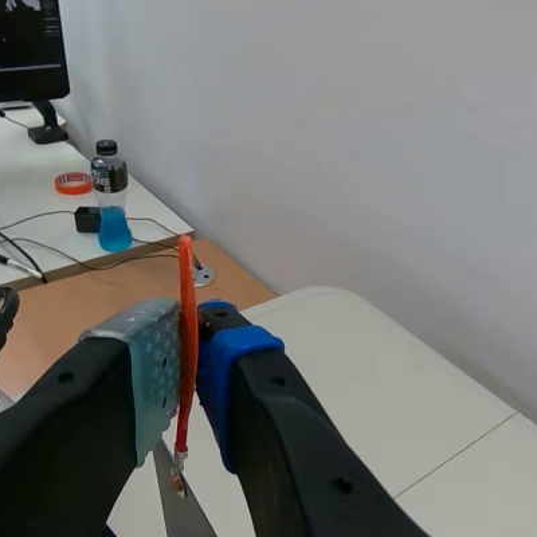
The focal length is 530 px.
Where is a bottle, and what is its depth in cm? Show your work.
Location: (110, 173)
Opposite edges: (106, 140), (117, 250)
Span in the image = sqrt((117 - 106)^2 + (250 - 140)^2) = 111 px
Actual span: about 22.5 cm
Depth = focal length * actual span / span in the image = 530 * 22.5 / 111 = 107.4 cm
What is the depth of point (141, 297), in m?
0.983
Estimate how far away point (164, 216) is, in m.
1.205
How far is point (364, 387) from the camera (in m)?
0.546
